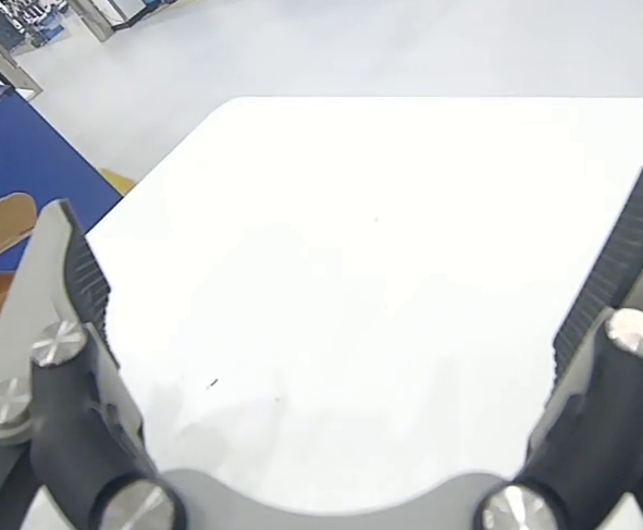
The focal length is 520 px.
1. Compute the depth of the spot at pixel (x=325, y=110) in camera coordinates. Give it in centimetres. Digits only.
70.3
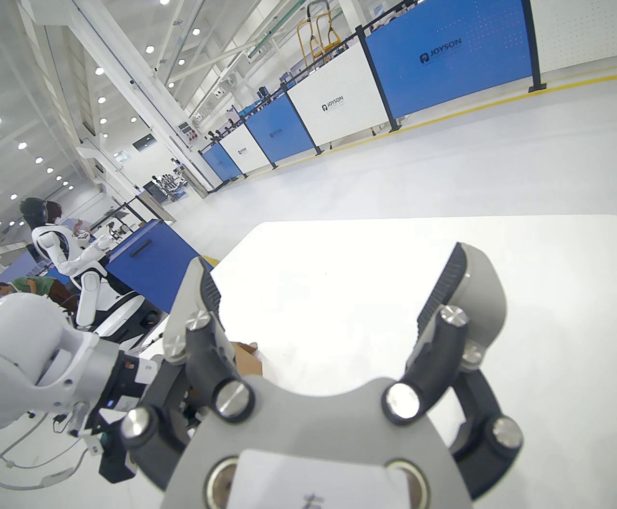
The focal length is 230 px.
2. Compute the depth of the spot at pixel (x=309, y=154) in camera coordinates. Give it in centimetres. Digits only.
454.5
